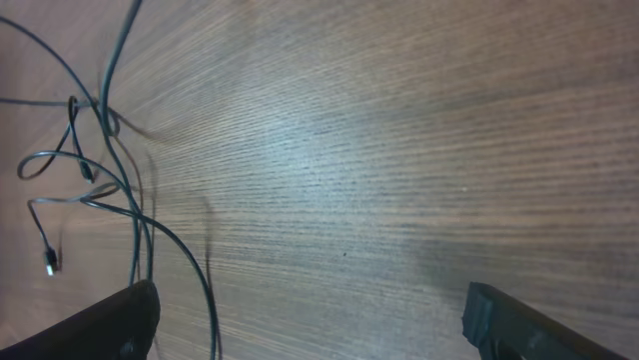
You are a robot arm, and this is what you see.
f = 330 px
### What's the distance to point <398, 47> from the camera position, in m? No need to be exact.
around 0.14m

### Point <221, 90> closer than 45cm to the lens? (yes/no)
yes

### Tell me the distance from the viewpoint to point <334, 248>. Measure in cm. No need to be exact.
around 16cm

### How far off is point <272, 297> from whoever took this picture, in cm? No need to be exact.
around 18cm

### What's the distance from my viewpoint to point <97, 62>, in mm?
around 323mm

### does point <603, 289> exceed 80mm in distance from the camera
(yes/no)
yes

